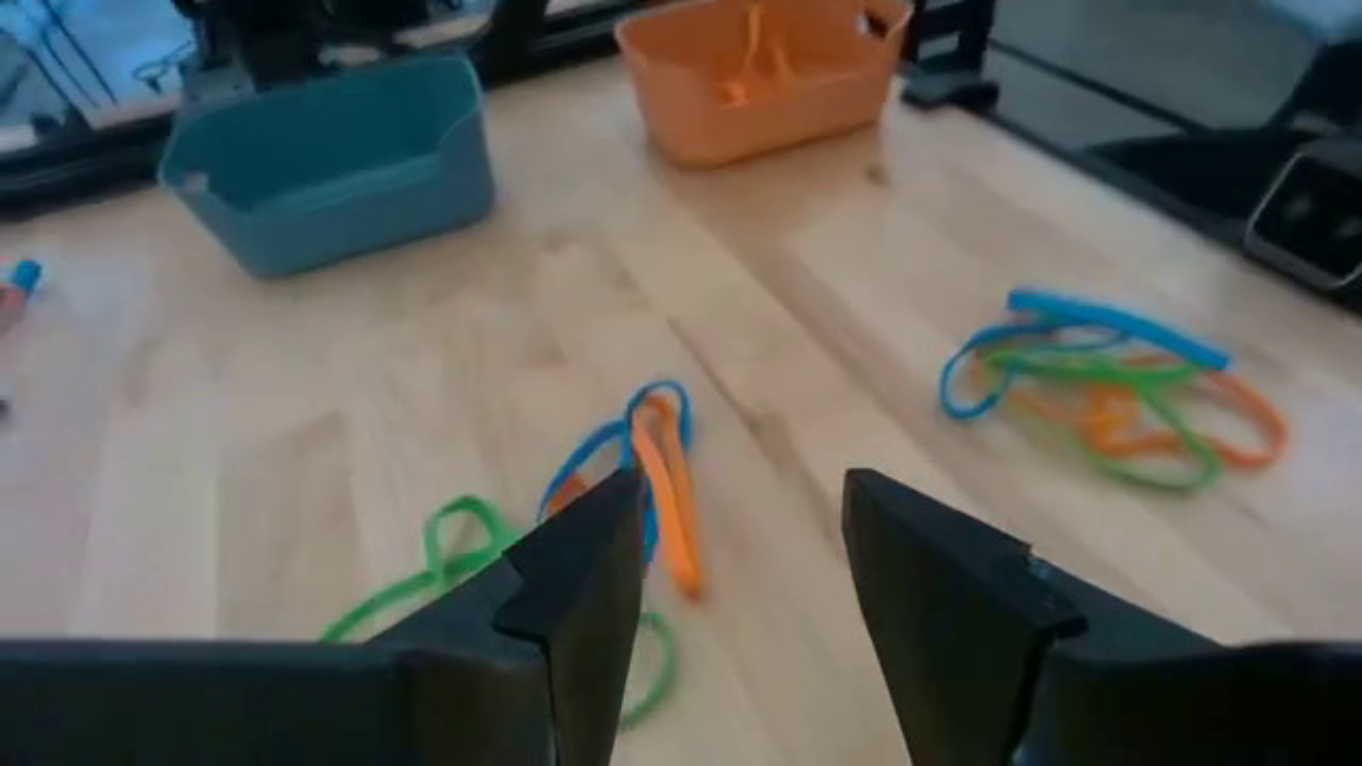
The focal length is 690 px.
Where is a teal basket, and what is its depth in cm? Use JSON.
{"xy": [328, 169], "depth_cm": 40.2}
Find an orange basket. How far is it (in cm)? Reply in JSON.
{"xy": [758, 73], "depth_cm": 44.3}
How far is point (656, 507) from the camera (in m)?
0.233
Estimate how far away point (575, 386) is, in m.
0.280
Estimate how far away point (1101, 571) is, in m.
0.205
